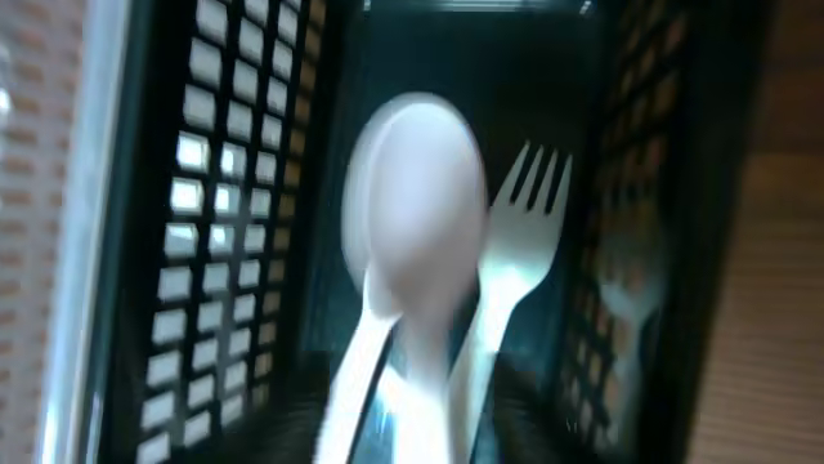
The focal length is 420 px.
what correction lines the end effector up with the black basket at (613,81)? horizontal and vertical
In inches, please. No need to be exact. Leave out the unit. Count right and down as positive.
Answer: (3, -2)
Is 4 inches more than the distance from the fingertips to the fork at (519,264)? (yes/no)
Answer: Yes
How far forward must the end effector still travel before its fingertips draw even with the black basket (inches)? No need to be exact. Leave out the unit.
Answer: 3
